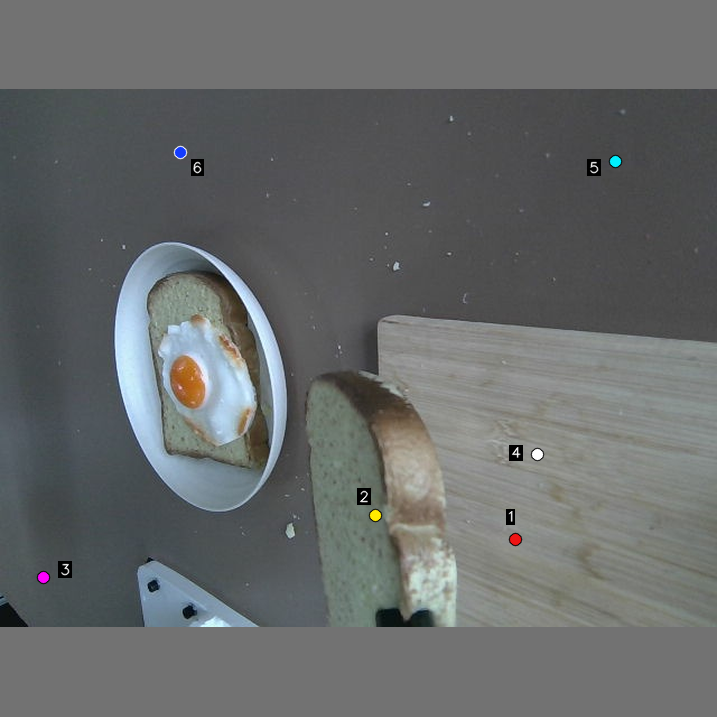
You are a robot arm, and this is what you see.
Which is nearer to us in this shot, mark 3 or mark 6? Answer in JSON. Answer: {"estimate": "mark 6"}
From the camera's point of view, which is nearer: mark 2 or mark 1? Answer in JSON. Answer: {"estimate": "mark 2"}
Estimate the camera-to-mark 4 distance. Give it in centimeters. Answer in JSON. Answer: {"estimate_cm": 22.9}
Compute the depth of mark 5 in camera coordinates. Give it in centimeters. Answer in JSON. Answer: {"estimate_cm": 20.6}
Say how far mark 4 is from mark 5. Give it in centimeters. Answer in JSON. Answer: {"estimate_cm": 12.6}
